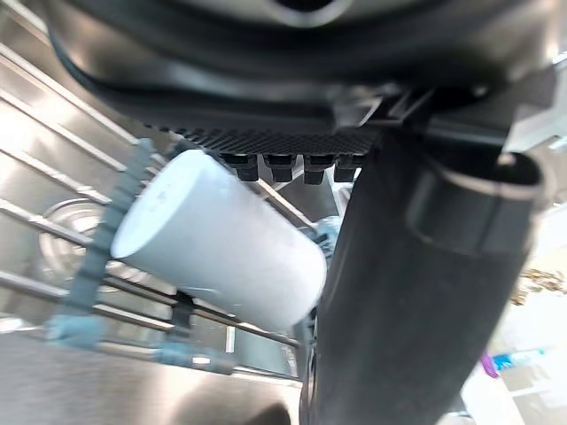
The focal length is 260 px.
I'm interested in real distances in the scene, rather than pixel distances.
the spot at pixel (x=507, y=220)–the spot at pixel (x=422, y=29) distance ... 1.2 inches
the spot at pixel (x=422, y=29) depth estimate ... 1.4 inches
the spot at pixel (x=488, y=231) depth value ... 1.6 inches
